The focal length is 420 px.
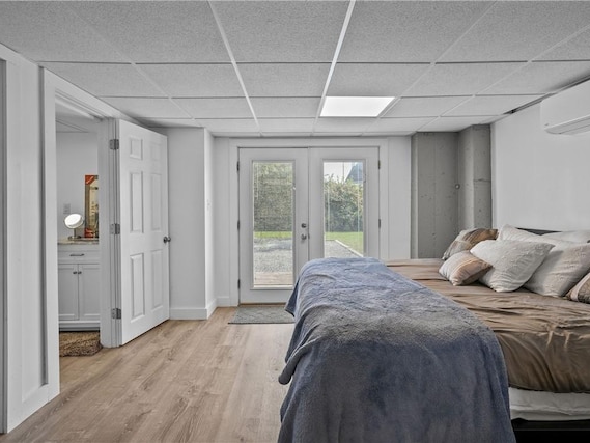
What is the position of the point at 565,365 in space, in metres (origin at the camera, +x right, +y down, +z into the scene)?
(1.05, 0.56, 1.60)

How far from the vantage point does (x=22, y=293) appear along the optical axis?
96.2 inches

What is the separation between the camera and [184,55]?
2.45 m

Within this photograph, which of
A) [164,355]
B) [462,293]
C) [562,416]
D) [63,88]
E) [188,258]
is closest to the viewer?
[562,416]

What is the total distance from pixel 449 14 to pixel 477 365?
156 cm

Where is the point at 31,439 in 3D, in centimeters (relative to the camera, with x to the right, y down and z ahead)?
(-139, 115, 219)

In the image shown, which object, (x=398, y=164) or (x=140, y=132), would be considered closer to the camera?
(x=140, y=132)

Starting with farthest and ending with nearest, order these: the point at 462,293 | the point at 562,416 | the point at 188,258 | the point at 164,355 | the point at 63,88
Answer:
1. the point at 188,258
2. the point at 164,355
3. the point at 63,88
4. the point at 462,293
5. the point at 562,416

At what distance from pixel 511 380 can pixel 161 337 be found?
322 cm

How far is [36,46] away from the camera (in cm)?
231

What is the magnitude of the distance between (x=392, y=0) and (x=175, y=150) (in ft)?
10.9

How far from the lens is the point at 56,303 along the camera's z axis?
2783 mm

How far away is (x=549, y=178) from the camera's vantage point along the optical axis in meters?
3.49

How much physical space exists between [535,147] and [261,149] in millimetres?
3013

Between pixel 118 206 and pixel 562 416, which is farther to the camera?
pixel 118 206

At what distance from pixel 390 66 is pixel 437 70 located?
0.33 meters

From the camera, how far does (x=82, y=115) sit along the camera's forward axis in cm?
345

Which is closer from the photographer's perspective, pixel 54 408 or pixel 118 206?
pixel 54 408

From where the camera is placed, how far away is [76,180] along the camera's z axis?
15.1ft

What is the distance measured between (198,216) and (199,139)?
0.86m

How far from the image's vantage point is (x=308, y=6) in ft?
6.18

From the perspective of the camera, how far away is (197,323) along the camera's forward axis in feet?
14.7

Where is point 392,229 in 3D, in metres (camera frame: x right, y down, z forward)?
(1.23, 0.10, 5.24)
